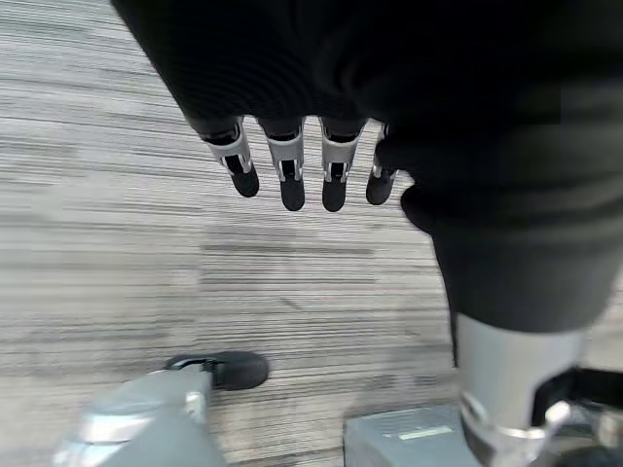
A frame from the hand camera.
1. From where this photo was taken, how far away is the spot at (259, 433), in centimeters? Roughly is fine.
55 cm
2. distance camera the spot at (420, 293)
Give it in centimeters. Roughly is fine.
65 cm
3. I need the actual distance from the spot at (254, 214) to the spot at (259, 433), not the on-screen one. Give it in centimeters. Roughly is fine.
40 cm
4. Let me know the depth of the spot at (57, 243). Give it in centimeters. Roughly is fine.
51 cm
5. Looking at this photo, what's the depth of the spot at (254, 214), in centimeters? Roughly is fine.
58 cm
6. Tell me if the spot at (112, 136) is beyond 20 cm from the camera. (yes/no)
yes
